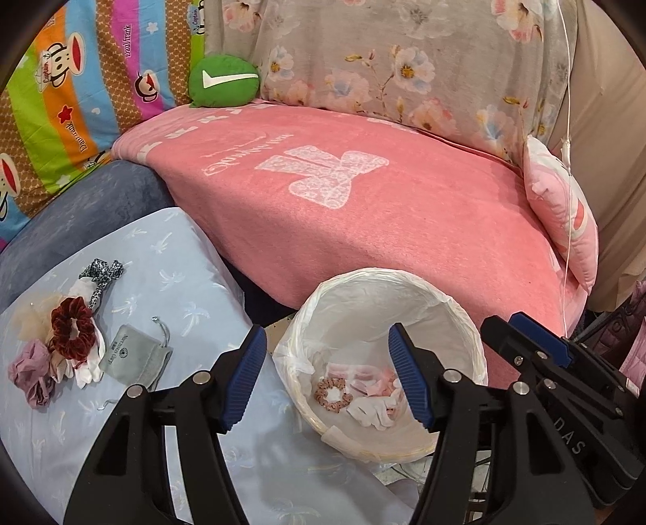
Question: Which is nearest the camera out of the pale blue table at [170, 282] and the spotted pink scrunchie at [332, 394]?
Answer: The pale blue table

Question: Find the real distance, not the image one, between the pale blue table at [170, 282] and the green cushion at [224, 80].
Answer: 104.2 centimetres

Question: More than 30 centimetres between the camera and the crumpled white cloth at [369, 412]? Return a boolean.
Answer: True

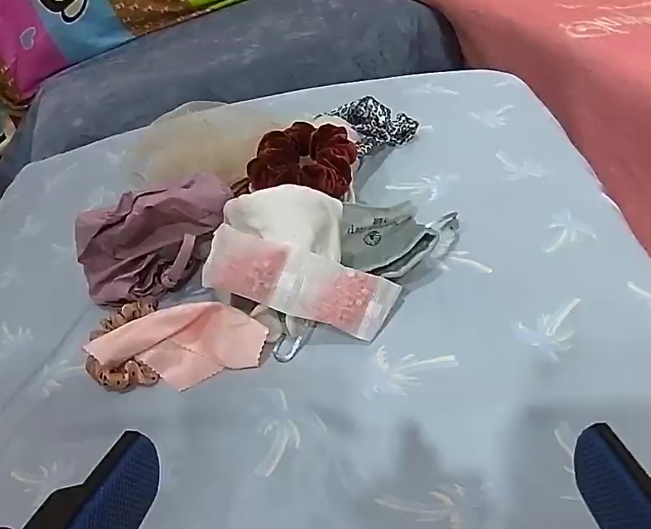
Question: Find the real distance, not the image one, between the purple rag at [144, 245] and the pink packet at [302, 289].
Answer: 13.4 centimetres

Question: More than 50 centimetres between the camera and the pink packet at [302, 289]? Return a boolean.
Answer: False

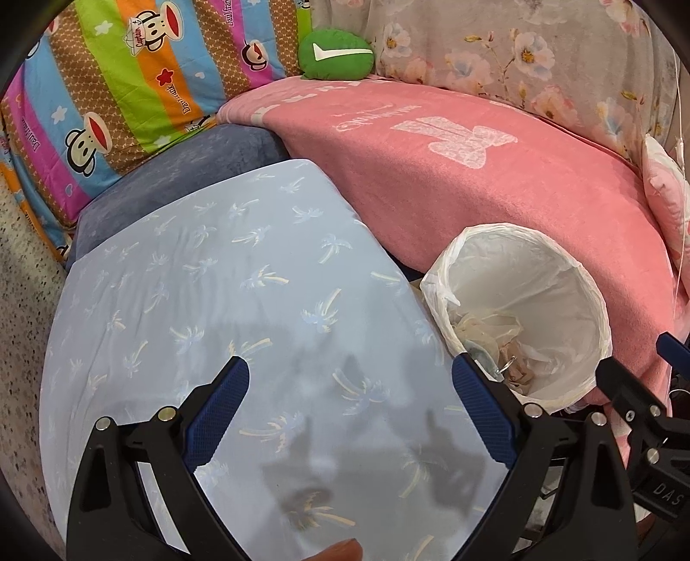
Question: Find the real distance, not the image one, between the counter at [242, 276] and the spot at pixel [513, 113].
Answer: 90.4 centimetres

Question: More than 20 centimetres between the camera and the spot at pixel [176, 208]? Return a boolean.
Answer: True

